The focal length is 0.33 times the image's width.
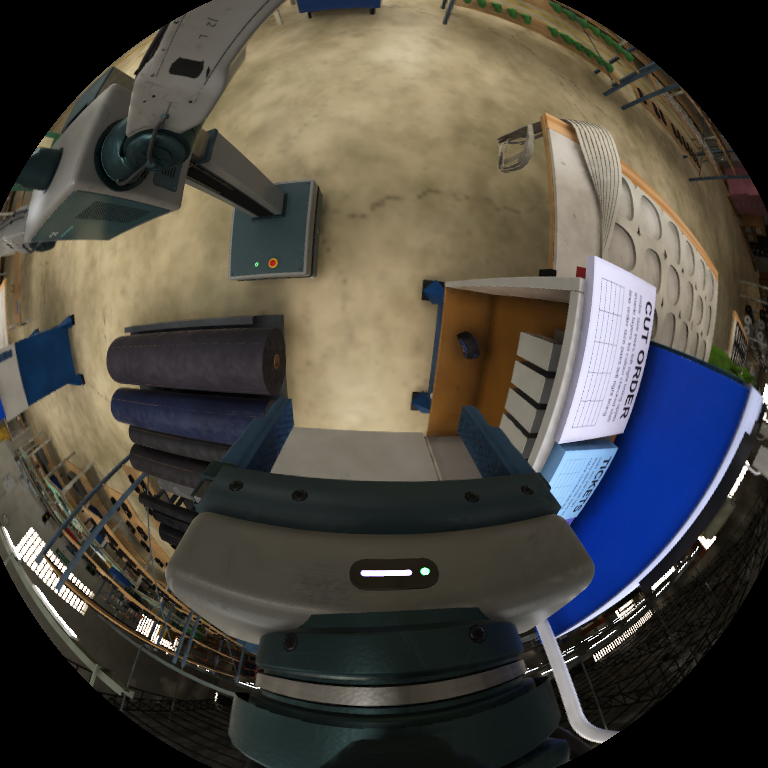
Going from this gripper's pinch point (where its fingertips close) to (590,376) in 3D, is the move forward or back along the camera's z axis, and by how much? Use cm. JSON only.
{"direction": "forward", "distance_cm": 3.9}

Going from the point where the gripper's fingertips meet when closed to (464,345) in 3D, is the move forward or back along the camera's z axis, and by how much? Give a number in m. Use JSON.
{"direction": "forward", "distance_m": 0.474}

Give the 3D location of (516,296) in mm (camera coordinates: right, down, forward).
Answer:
(315, -208, 521)

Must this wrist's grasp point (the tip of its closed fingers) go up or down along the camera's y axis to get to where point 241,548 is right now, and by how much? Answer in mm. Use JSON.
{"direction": "down", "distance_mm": 17}

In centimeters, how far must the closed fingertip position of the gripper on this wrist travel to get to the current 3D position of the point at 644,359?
34.0

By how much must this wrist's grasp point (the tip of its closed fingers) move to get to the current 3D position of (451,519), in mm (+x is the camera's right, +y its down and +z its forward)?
(22, 15, -103)

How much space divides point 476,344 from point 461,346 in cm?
4.9

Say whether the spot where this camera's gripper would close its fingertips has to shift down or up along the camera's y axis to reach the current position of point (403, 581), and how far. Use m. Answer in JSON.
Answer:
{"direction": "down", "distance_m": 0.020}

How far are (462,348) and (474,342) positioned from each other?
4.5cm

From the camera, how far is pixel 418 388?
1.593 m

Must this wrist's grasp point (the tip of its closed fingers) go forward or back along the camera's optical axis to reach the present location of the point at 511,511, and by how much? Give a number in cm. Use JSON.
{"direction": "back", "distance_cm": 10.2}

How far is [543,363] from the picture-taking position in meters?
0.344

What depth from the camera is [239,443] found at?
0.103 metres

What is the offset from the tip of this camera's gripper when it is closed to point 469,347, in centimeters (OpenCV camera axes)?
(22.7, -11.6, 46.8)

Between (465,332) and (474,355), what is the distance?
0.072 m

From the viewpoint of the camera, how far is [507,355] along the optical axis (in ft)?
1.897

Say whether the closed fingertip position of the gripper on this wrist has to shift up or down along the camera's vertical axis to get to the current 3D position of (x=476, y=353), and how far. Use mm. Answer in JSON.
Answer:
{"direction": "up", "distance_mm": 102}

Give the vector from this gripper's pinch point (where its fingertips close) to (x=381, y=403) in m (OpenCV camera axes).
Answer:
(-0.012, 0.104, 1.456)

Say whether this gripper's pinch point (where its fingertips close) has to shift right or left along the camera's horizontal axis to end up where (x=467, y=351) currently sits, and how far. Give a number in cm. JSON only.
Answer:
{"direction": "right", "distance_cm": 22.4}

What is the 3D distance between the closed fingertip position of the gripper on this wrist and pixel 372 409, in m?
1.477
